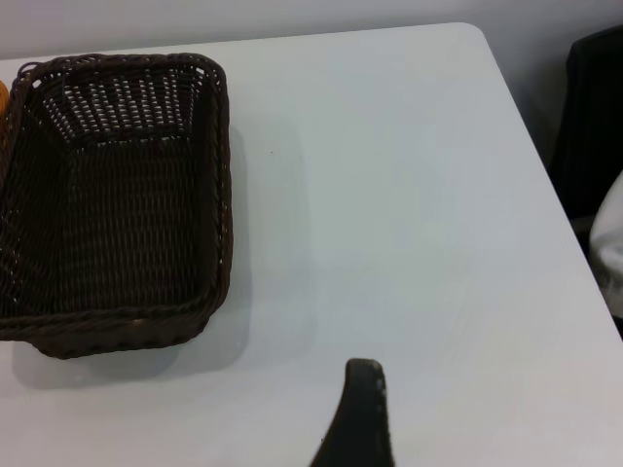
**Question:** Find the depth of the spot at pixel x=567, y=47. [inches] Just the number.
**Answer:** 34.3

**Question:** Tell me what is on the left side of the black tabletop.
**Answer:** The tabletop is white; a basket is there.

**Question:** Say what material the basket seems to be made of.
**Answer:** Woven wicker or a wicker-like material

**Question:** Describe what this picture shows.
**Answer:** An empty dark brown woven basket sits on the left of a mostly bare white table, with a black gripper part at the bottom and part of an orange object at the left edge.

